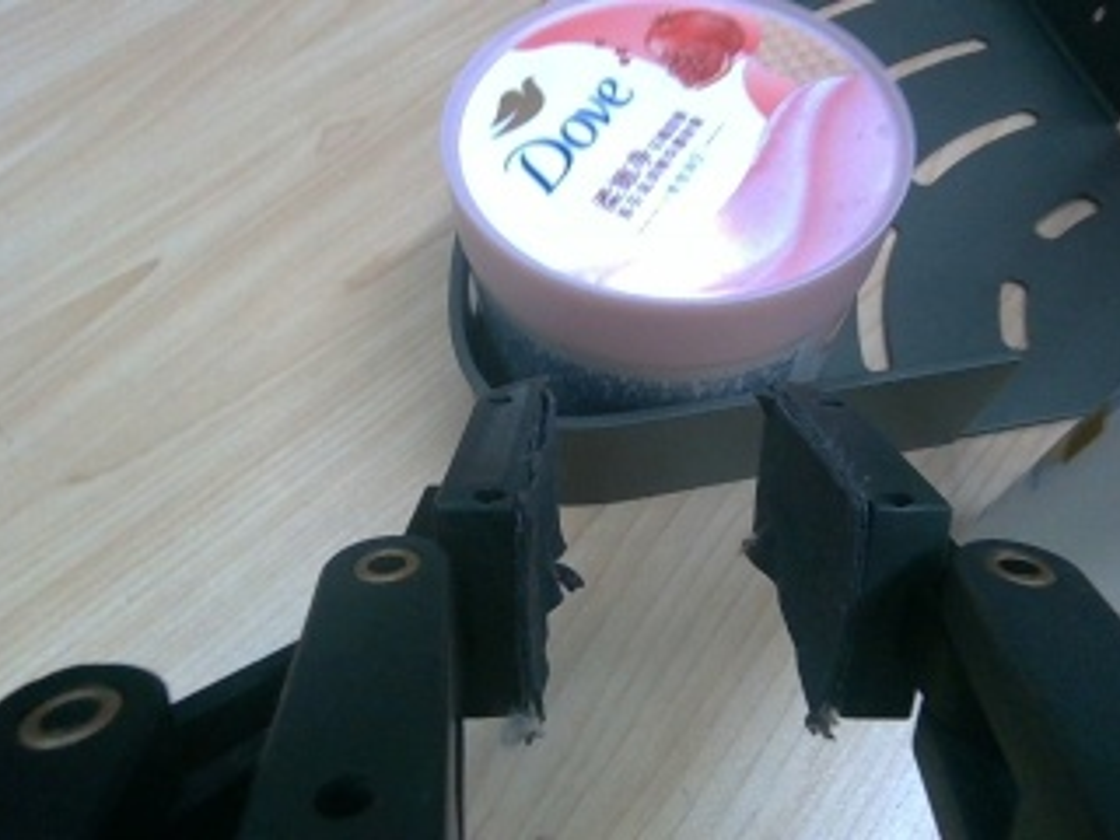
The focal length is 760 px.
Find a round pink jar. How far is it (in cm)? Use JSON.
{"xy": [677, 134], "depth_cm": 15.3}
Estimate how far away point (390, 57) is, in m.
0.282
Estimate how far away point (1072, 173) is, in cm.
24.3
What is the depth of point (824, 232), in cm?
14.1
